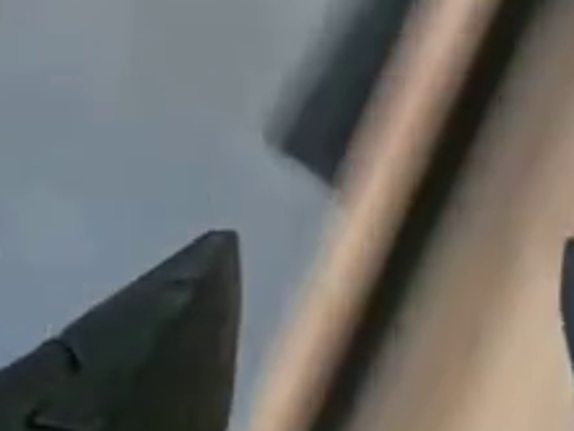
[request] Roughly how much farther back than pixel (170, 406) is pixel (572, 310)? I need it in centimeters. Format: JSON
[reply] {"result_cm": 2.5}
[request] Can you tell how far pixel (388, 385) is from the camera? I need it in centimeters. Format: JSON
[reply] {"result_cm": 33.5}
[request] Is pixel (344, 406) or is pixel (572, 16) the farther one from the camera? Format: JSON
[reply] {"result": "pixel (344, 406)"}
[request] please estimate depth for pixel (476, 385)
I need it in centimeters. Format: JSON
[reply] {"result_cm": 31.8}
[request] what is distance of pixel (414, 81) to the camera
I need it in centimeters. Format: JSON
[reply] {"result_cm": 32.3}
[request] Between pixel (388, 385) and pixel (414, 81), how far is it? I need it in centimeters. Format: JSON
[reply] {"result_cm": 11.9}
